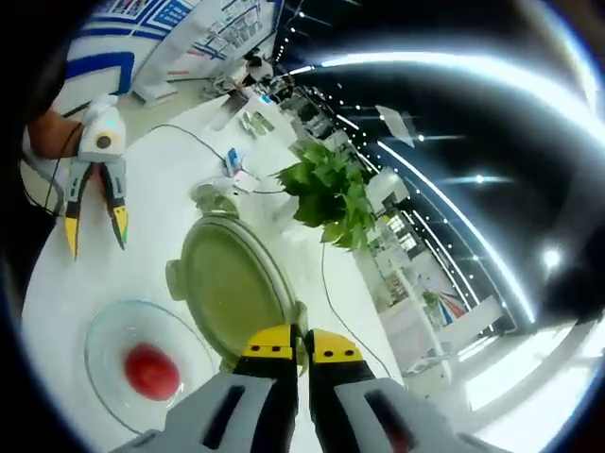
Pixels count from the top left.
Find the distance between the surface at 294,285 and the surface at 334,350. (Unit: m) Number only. 0.475
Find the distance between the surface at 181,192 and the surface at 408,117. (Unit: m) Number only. 4.225
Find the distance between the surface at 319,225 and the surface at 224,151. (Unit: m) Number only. 0.462
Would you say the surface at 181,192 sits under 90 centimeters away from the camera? Yes.
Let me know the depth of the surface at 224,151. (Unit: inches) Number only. 25.9
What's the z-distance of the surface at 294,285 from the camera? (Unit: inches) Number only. 21.4
